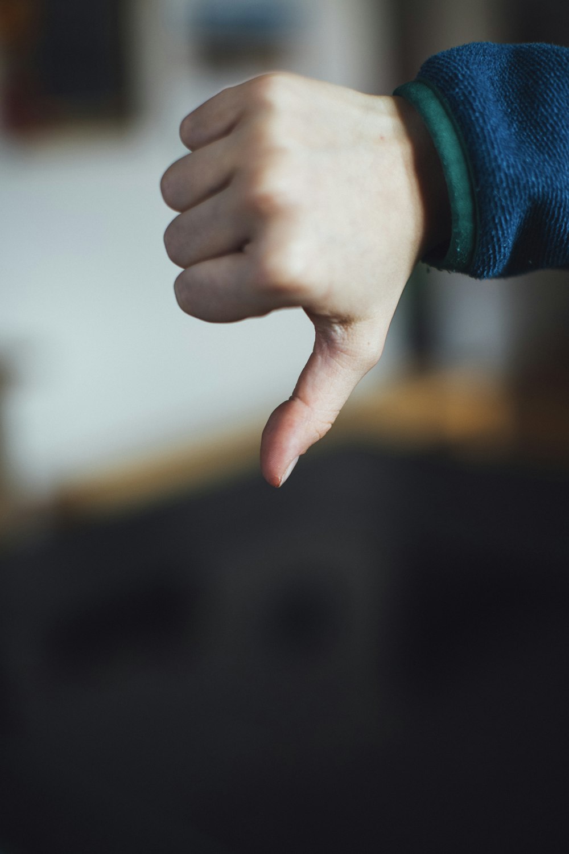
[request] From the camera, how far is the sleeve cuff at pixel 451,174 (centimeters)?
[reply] 52.6
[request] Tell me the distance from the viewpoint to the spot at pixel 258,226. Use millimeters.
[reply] 485
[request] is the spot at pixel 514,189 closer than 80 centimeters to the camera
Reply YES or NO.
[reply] YES.
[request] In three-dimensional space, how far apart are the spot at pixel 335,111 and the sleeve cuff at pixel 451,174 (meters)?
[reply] 0.056
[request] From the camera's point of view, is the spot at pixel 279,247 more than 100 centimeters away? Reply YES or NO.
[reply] NO.
